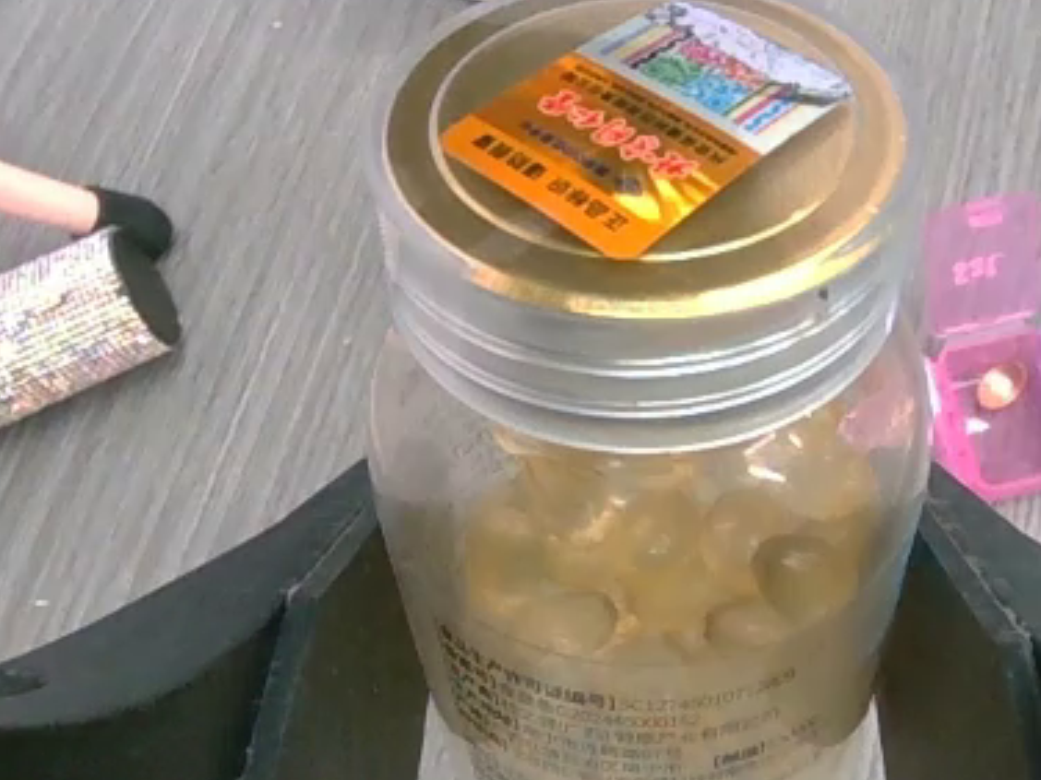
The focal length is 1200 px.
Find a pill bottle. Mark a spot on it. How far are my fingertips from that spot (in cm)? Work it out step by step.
Where the fingertips would meet: pixel (643, 462), depth ≈ 14.9 cm
Pill bottle: pixel (649, 416), depth ≈ 8.5 cm
Ahead = object depth - fingertip depth = 8.5 - 14.9 = -6.4 cm
Right of the fingertips ≈ 0.2 cm
Down from the fingertips ≈ -1.1 cm
Distance = sqrt(ahead^2 + right^2 + down^2) = sqrt((-6.4)^2 + 0.2^2 + (-1.1)^2) = 6.5 cm
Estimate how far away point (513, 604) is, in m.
0.099
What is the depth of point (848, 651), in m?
0.108
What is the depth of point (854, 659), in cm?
11.0
